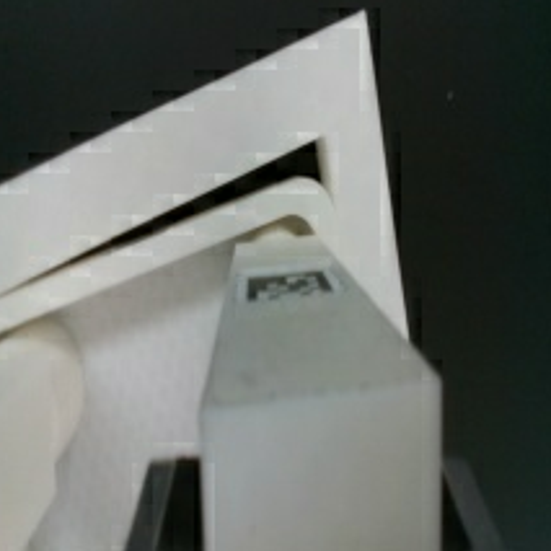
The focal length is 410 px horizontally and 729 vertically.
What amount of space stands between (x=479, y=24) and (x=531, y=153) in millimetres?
40

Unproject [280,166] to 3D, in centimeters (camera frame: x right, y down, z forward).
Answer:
(0.2, -2.5, 16.5)

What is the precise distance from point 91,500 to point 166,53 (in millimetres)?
115

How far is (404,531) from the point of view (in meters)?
0.061

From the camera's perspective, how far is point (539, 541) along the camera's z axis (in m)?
0.195

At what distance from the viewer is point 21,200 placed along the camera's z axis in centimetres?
14.5

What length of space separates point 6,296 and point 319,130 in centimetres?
11.8

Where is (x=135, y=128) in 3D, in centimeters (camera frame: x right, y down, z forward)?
(-4.9, -2.9, 14.5)

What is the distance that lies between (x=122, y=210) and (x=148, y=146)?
1.6cm

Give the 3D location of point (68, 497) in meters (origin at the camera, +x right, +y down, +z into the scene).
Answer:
(-0.092, 0.055, 0.183)

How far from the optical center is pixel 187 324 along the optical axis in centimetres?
18.0

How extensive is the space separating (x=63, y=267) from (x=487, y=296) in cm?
17.7

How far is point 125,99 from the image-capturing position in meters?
0.171

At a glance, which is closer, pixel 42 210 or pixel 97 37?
pixel 42 210

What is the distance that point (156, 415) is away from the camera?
18.3 cm

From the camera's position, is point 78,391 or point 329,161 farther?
point 78,391

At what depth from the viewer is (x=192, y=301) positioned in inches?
7.04

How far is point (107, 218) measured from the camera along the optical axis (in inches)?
5.83

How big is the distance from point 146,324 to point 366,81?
108 millimetres

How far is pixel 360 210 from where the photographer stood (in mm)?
152

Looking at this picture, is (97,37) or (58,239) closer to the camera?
(58,239)
